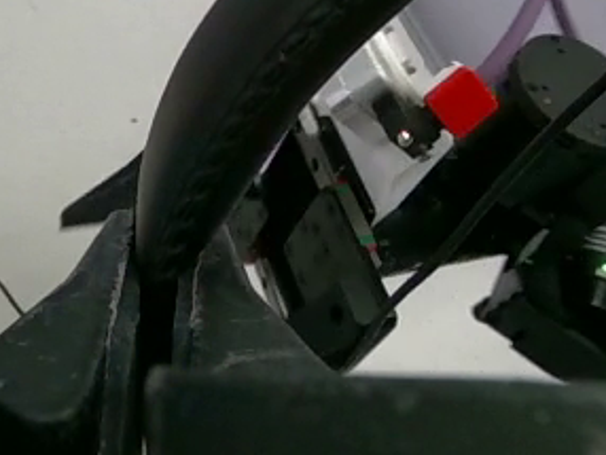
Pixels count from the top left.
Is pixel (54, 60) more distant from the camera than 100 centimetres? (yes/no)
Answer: No
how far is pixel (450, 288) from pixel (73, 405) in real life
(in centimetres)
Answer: approx 80.0 centimetres
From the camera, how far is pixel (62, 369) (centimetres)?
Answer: 8.1 centimetres or so.
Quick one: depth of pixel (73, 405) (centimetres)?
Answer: That's 6.7 centimetres.
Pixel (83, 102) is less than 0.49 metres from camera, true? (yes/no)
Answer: No
